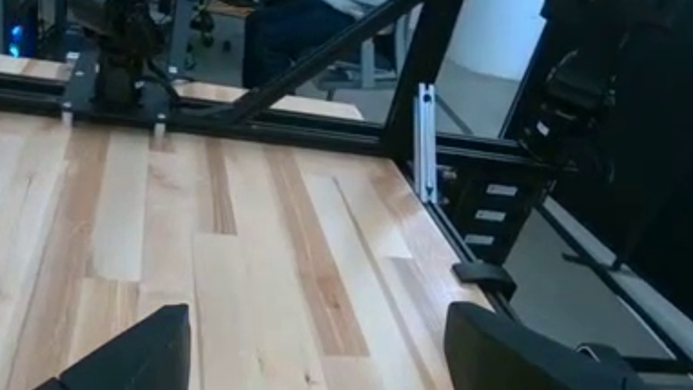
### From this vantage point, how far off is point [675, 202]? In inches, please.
93.7 in

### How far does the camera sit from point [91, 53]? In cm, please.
76.7 cm

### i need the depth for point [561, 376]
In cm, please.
7.8 cm

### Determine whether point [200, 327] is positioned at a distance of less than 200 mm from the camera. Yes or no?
No

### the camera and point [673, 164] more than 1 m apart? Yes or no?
Yes

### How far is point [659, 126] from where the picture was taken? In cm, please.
244.2 cm

